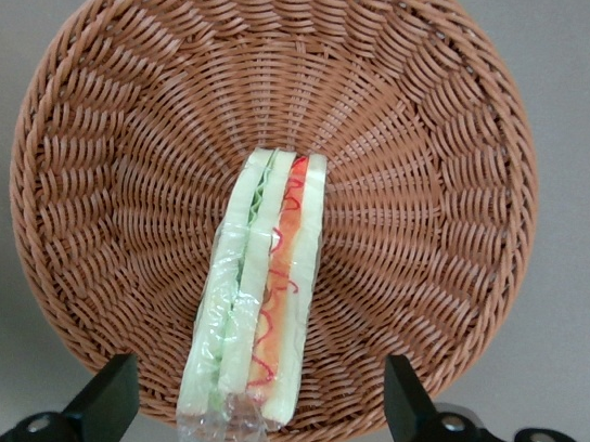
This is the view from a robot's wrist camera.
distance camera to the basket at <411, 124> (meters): 0.259
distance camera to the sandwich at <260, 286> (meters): 0.197
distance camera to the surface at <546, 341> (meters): 0.294
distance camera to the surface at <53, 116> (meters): 0.233
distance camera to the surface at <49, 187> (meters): 0.245
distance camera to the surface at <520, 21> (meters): 0.254
